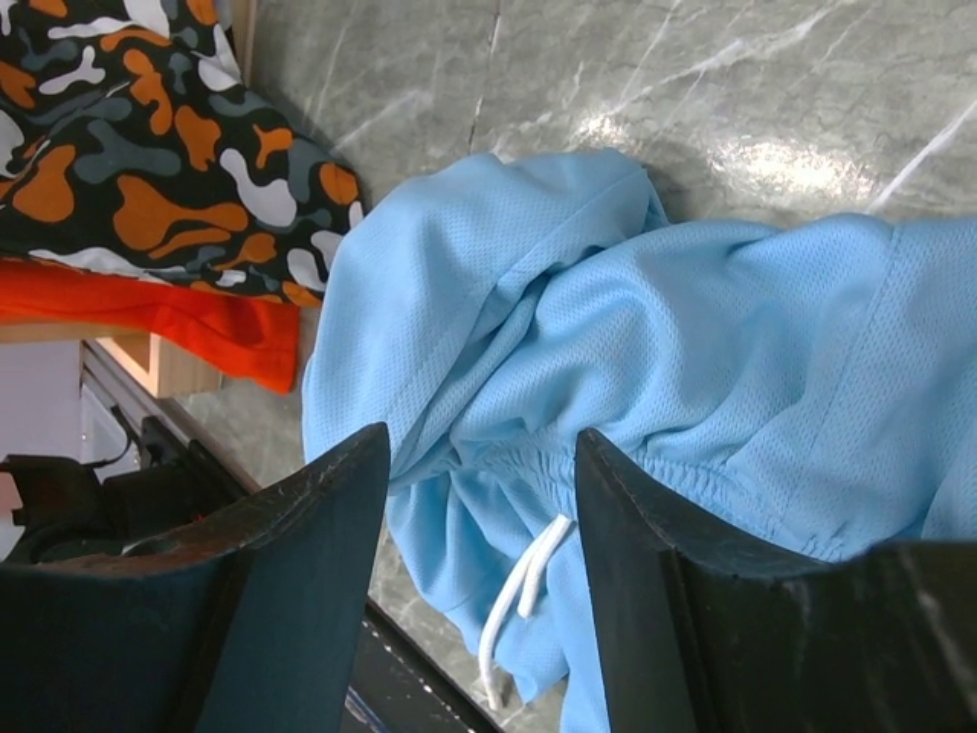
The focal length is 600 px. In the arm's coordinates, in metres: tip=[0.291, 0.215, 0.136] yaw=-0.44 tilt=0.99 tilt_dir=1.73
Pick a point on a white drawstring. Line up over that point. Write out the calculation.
White drawstring: at (527, 573)
Where the gripper would land: (614, 402)
Offset right in the picture ~ -0.064 m
Offset up in the picture ~ -0.092 m
Picture right, in the arm's axes = (cos(yaw), sin(yaw)) = (cos(-0.44), sin(-0.44)) = (0.905, -0.426)
Picture up, in the arm's axes = (-sin(yaw), cos(yaw)) = (0.426, 0.905)
Move = offset right * picture right + offset up * picture up = -0.064 * (0.905, -0.426) + (-0.092) * (0.426, 0.905) = (-0.097, -0.056) m
Target = tip + move = (0.291, 0.215) + (-0.097, -0.056) = (0.194, 0.159) m
Length of the move = sqrt((-0.097)**2 + (-0.056)**2) = 0.112 m
Lined up before moving (within 0.02 m)? 0.112 >= 0.02, so no
